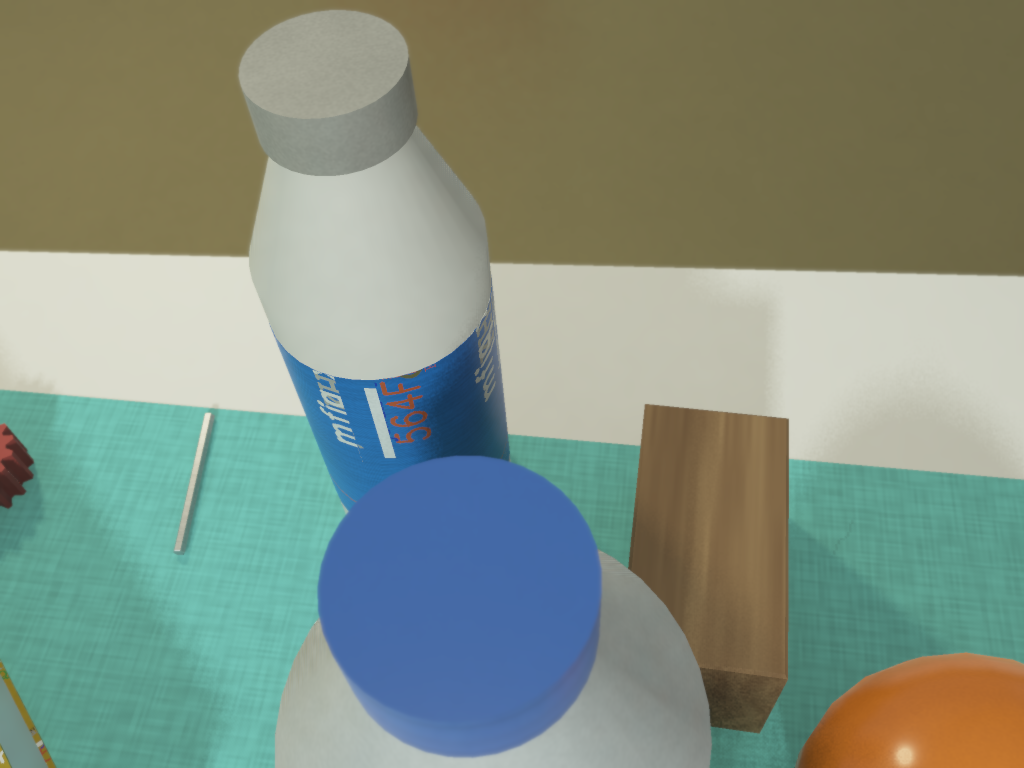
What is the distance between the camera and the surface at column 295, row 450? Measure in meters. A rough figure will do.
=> 0.31 metres
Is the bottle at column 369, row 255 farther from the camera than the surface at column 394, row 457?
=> no
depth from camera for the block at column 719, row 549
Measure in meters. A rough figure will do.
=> 0.24 metres
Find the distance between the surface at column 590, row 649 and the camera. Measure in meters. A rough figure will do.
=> 0.11 metres
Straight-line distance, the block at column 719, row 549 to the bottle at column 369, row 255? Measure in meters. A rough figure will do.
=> 0.11 metres
